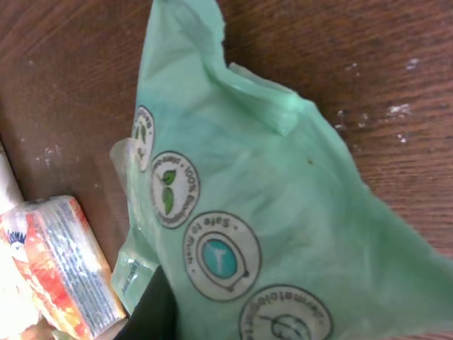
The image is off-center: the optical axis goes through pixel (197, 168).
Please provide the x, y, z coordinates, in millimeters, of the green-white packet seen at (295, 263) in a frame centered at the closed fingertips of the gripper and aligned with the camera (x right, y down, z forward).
(20, -16, -35)
